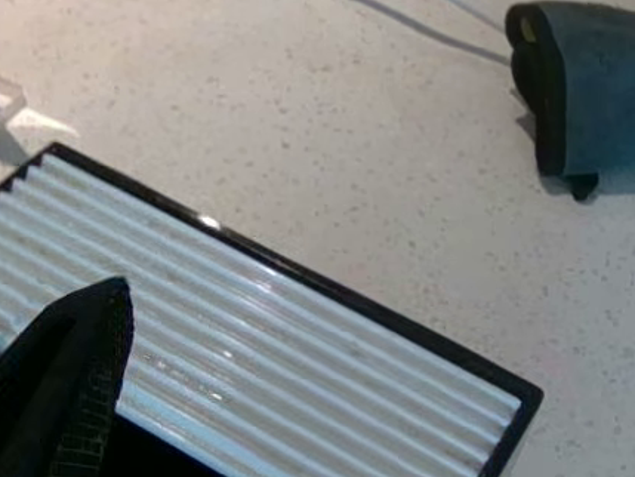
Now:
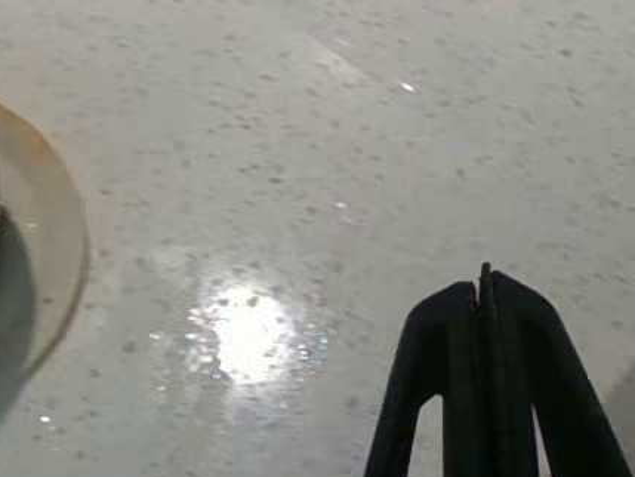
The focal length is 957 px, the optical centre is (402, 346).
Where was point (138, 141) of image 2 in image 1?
out of view
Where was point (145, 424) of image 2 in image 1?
out of view
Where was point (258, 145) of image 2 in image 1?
out of view
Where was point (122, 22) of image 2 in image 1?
out of view
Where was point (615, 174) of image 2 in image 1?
hidden
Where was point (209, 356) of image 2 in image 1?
out of view
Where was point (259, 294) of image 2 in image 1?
out of view
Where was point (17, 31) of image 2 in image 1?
out of view
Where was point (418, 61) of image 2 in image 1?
out of view
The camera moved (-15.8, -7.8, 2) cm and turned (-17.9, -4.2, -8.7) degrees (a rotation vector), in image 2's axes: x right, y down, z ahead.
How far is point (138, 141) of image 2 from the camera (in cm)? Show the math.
Same point in image 1: out of view, so can't triangulate
Depth by eye ≈ 32.7 cm
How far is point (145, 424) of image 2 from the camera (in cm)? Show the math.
Same point in image 1: out of view, so can't triangulate
Depth by eye ≈ 29.8 cm
